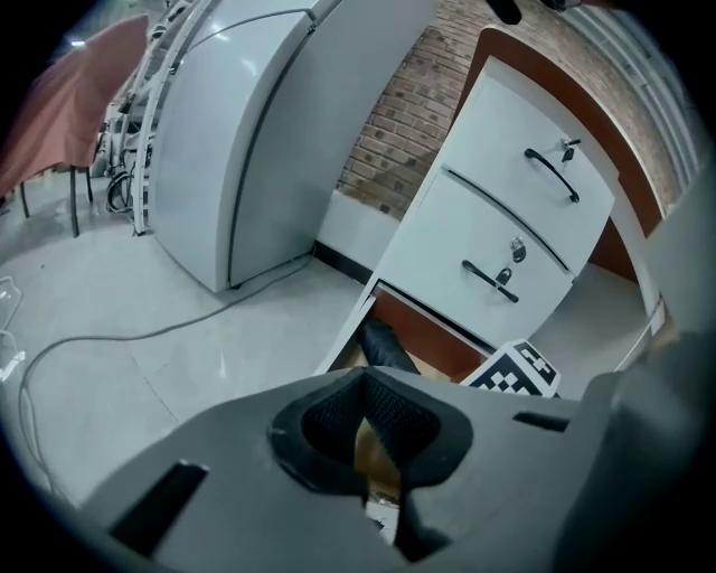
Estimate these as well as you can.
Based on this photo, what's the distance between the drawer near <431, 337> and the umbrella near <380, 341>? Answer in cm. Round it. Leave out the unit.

11

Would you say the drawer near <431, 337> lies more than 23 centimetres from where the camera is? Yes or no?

Yes

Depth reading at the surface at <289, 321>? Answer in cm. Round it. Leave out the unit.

47

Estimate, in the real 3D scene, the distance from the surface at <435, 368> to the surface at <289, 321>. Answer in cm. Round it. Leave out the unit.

42

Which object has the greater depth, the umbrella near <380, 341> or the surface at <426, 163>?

surface at <426, 163>

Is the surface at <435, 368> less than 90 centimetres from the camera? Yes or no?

Yes

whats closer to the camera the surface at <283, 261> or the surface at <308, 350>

surface at <308, 350>

